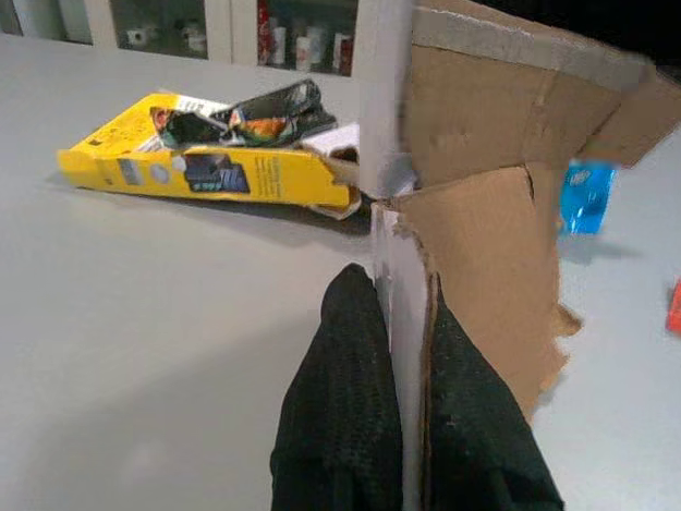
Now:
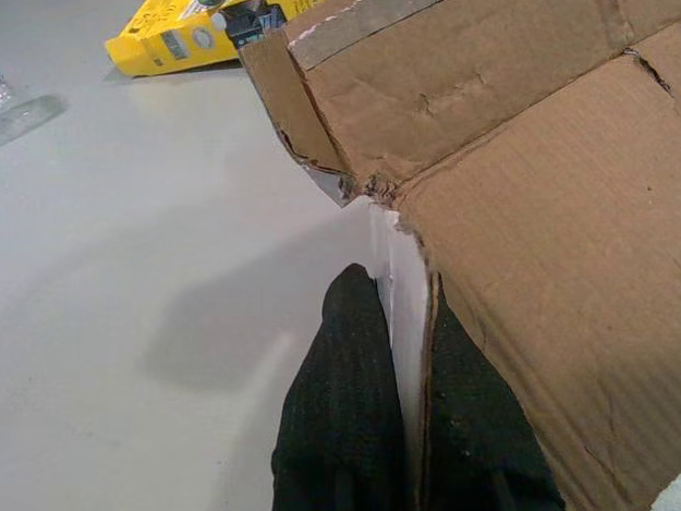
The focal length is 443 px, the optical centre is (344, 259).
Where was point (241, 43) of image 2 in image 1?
[197, 186]
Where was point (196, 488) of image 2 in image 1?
out of view
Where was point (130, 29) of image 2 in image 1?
[91, 141]
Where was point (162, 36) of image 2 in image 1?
[119, 161]
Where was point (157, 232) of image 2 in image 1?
[32, 398]
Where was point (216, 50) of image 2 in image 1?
[170, 186]
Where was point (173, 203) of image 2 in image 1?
[66, 360]
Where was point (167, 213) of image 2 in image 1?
[54, 372]
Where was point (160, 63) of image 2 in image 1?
[110, 182]
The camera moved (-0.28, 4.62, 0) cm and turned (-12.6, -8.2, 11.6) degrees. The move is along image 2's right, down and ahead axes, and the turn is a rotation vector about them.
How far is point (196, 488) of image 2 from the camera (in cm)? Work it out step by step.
Match in image 1: out of view, so can't triangulate
Depth by eye ≈ 12.0 cm
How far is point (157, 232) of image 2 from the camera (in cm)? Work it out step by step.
Match in image 1: (32, 398)
Lens distortion: small
Without the rotation = (32, 398) rotated by (12.6, 8.2, -11.6) degrees = (151, 336)
Disparity in y = 336 - 232 = 104 px
Pixels from centre = 336 - 259 = 77 px
Depth = (focal length · move down - pixels from centre · move ahead) / disparity = (443 · 4.62 - 77 · 0) / 104 = (2046.66 - 0) / 104 = 2046.66 / 104 = 19.7 cm
